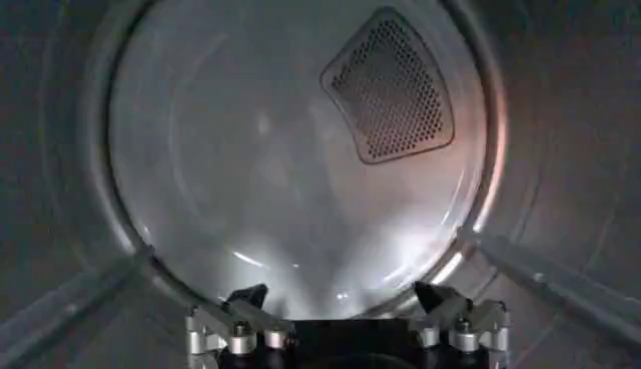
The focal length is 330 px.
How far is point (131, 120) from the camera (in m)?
0.51
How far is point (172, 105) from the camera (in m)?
0.52
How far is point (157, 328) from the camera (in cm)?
48.4
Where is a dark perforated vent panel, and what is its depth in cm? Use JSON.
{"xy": [389, 87], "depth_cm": 53.1}
